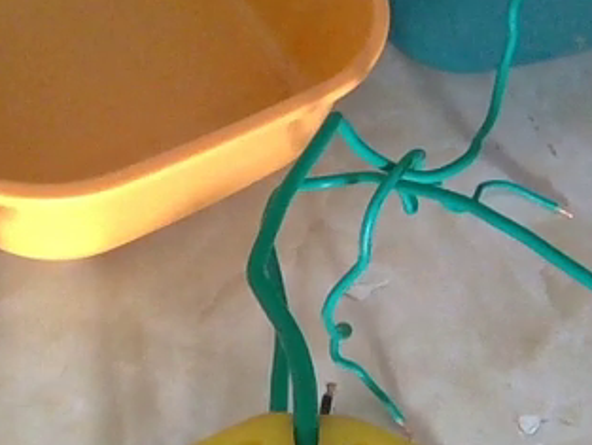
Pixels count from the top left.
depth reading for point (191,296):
0.252 m
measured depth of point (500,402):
0.256 m
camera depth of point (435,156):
0.302 m
